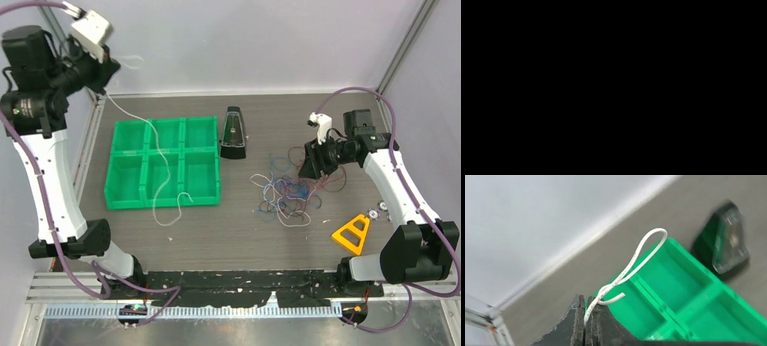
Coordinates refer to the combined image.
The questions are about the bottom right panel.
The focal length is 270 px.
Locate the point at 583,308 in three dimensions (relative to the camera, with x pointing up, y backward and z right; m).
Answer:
(-0.021, -0.117, -0.015)

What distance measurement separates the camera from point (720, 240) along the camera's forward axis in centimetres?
50.5

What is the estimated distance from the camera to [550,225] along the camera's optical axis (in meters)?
0.664

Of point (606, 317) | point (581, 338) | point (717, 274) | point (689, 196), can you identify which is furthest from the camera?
point (689, 196)

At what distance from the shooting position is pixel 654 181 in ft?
2.528

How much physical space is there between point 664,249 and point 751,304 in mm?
217

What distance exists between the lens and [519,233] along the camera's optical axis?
0.621 metres

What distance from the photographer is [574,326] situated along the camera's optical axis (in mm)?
95

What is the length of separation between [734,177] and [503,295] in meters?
0.703

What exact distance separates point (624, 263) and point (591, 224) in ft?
0.497

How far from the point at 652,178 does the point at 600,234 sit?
21.5 cm

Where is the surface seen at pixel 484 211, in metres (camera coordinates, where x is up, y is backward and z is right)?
(0.100, -0.527, -0.269)

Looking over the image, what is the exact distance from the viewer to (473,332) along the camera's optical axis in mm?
674

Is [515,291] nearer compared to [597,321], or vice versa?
[597,321]

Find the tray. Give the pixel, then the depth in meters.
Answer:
[703, 304], 0.527 meters

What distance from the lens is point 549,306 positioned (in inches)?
27.40

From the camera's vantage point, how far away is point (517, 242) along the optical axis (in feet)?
2.080

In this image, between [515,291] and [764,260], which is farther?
[515,291]
